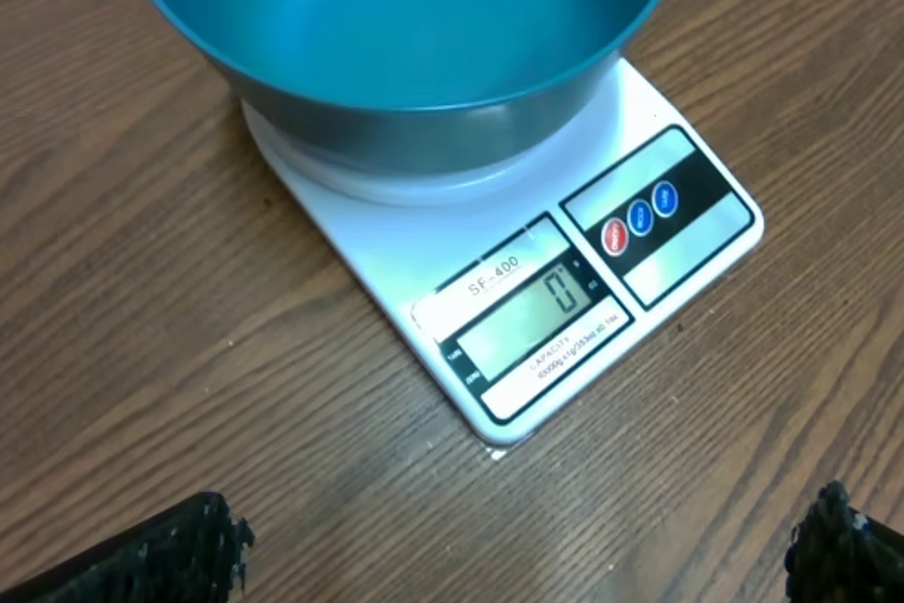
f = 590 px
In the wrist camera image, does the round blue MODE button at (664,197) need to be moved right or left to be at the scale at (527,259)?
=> left
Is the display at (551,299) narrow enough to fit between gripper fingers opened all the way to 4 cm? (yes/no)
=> yes
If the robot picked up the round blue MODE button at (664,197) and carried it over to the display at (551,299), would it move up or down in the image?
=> down
